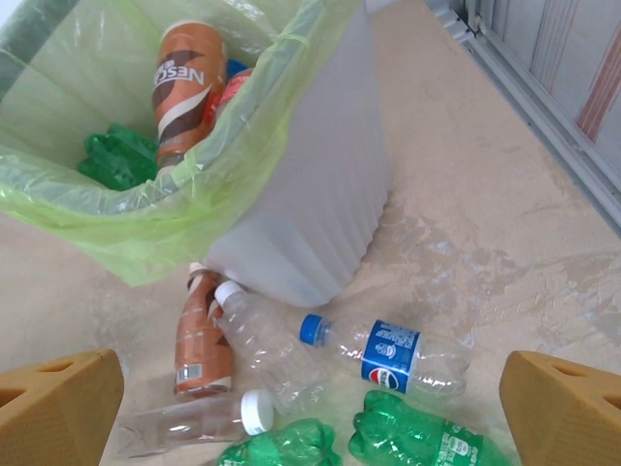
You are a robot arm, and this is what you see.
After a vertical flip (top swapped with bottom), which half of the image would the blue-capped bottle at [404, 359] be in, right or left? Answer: Right.
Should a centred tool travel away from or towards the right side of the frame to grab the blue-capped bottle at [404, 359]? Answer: Towards.
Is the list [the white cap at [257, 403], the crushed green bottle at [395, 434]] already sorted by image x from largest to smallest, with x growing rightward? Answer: No.
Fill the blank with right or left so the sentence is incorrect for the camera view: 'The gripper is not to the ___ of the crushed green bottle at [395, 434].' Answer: Left.
